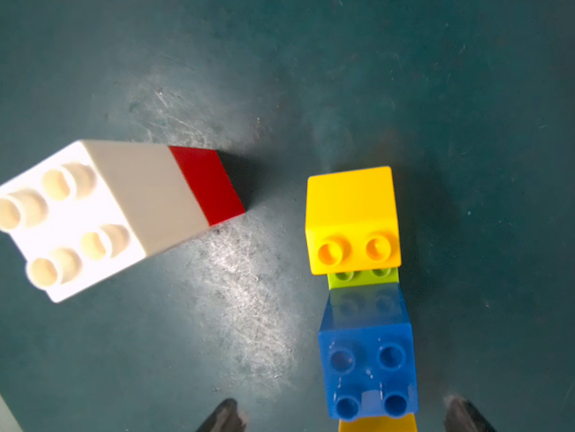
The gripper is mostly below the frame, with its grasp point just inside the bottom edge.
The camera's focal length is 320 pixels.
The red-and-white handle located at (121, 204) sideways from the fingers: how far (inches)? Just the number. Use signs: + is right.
-2.4
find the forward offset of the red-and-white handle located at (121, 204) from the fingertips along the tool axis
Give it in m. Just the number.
0.015
